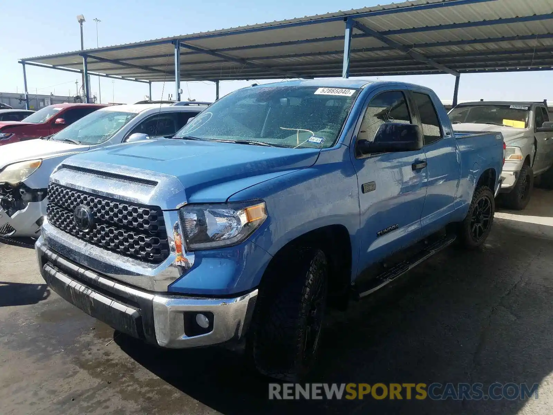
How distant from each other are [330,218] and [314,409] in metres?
1.12

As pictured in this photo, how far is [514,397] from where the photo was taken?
8.54 ft

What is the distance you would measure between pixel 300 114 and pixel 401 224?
1186 mm

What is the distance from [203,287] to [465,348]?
215 centimetres

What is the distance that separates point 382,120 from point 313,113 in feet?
2.08

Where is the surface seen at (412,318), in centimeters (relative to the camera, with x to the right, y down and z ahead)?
(115, 94, 360)

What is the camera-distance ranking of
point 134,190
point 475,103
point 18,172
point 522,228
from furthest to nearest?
point 475,103 → point 522,228 → point 18,172 → point 134,190

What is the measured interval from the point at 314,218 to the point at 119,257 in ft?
3.63

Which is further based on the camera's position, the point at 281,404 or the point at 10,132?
the point at 10,132

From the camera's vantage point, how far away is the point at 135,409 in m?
2.38

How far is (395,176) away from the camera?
3262mm

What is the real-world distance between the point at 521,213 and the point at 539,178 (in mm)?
3524

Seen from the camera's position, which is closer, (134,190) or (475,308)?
(134,190)

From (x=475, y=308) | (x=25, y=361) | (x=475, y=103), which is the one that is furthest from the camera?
(x=475, y=103)

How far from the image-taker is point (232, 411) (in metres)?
2.41

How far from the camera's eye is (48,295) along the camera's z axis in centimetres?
385

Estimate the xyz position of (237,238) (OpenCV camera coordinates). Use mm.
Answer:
(-194, 153, 2113)

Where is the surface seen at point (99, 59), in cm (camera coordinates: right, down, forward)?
(-754, -629, 1812)

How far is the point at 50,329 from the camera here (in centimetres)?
323

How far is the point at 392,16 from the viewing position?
9758mm

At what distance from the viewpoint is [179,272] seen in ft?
6.88

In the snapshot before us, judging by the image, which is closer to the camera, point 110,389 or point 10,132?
point 110,389

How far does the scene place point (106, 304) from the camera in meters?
2.27
